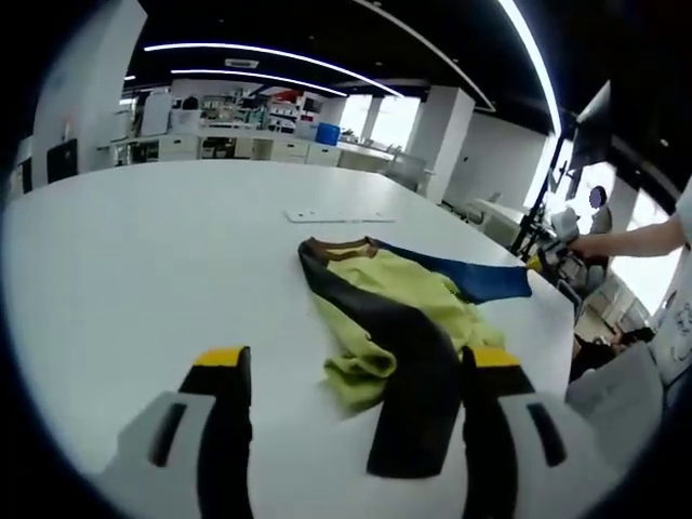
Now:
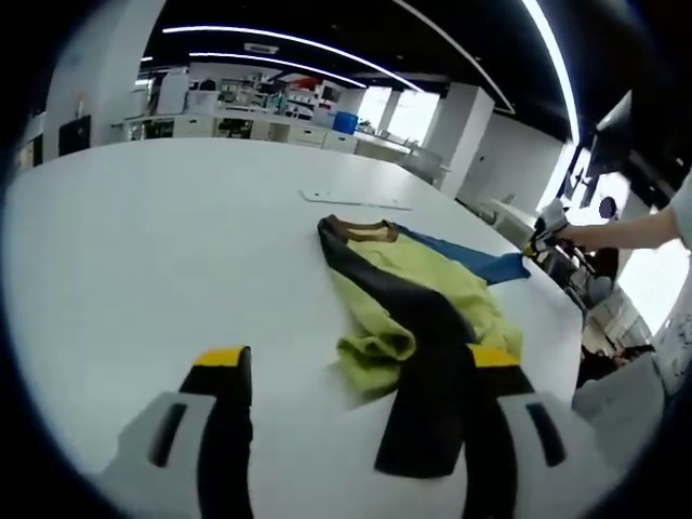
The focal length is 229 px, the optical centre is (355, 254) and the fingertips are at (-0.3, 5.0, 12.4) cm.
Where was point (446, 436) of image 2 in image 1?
[432, 441]
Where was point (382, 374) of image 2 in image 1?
[367, 389]
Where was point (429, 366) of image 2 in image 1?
[408, 379]
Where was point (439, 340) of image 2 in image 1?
[416, 354]
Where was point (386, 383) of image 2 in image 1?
[371, 396]
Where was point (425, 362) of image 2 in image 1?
[404, 376]
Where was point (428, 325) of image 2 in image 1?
[406, 343]
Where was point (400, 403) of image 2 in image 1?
[386, 413]
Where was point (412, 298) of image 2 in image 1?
[390, 318]
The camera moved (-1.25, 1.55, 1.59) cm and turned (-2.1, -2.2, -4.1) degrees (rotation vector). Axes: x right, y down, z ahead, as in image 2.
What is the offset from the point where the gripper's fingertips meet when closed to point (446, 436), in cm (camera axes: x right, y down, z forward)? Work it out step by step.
Same point in image 1: (432, 441)
Lens distortion: too large to triangulate
Estimated depth ≈ 10.8 cm
Right of the camera ≈ 6.1 cm
Down from the camera ≈ 12.2 cm
From the fingertips = (right, down, depth) - fingertips = (6.1, 12.2, 10.8) - (-0.3, 5.0, 12.4) = (6.4, 7.2, -1.6) cm
Between the fingers? no
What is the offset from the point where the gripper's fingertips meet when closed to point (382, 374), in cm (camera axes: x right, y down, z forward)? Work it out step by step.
Same point in image 1: (367, 389)
Lens distortion: too large to triangulate
Estimated depth ≈ 16.2 cm
Right of the camera ≈ 2.1 cm
Down from the camera ≈ 9.5 cm
From the fingertips = (right, down, depth) - fingertips = (2.1, 9.5, 16.2) - (-0.3, 5.0, 12.4) = (2.4, 4.5, 3.8) cm
Between the fingers? no
